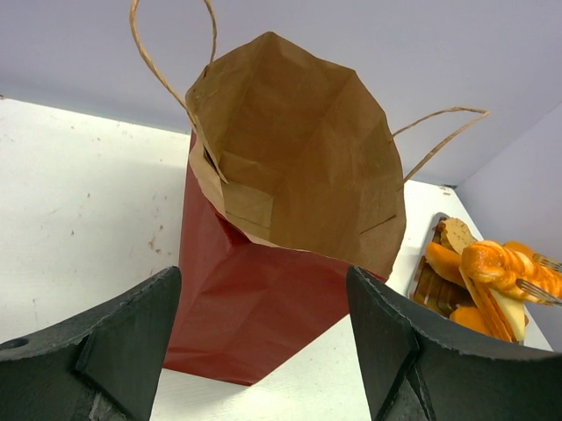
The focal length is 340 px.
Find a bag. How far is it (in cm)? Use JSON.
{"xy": [295, 183], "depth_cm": 53.6}
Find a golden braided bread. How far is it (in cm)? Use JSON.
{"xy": [490, 263], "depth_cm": 55.6}
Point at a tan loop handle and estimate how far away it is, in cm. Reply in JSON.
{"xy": [424, 161], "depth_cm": 28.9}
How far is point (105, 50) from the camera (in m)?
0.492
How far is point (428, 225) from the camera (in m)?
0.786
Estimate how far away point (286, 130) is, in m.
0.493
